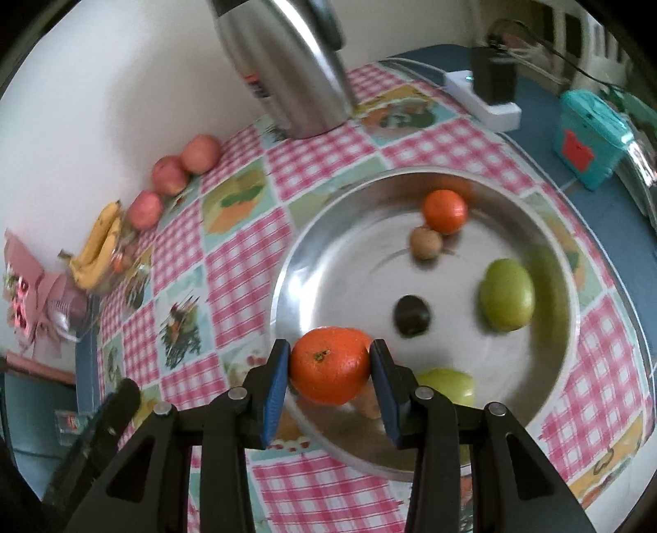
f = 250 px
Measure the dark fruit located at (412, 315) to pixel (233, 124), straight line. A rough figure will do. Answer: Approximately 45 cm.
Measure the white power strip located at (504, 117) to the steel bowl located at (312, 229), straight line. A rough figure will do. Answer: Approximately 25 cm.
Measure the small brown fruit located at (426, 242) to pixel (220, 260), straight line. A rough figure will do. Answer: Approximately 23 cm.
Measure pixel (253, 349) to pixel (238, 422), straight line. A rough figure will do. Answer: Approximately 17 cm.
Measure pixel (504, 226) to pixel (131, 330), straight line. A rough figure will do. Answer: Approximately 52 cm.
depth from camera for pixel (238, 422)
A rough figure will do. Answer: 6 cm or so.
